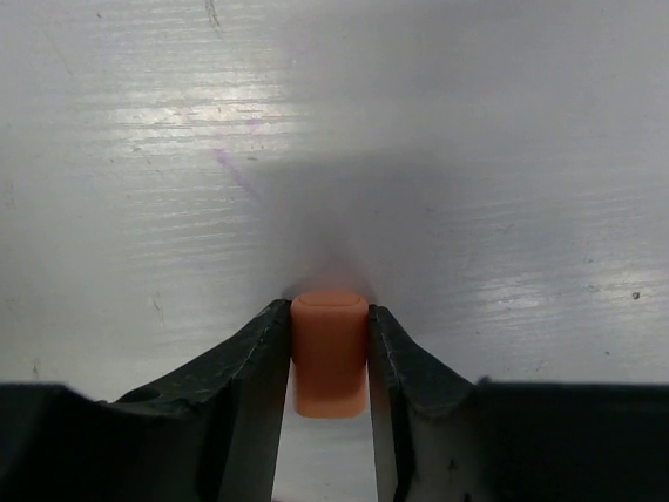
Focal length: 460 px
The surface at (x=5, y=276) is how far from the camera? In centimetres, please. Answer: 14.8 centimetres or so.
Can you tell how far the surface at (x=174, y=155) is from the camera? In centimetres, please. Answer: Somewhere near 13.7 centimetres.
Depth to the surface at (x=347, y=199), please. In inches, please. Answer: Estimated at 5.6 inches.
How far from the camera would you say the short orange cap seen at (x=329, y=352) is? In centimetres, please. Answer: Somewhere near 13.7 centimetres.
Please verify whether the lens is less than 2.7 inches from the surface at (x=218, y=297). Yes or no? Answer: no
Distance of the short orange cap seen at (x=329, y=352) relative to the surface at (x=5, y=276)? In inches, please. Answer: Around 4.2 inches.
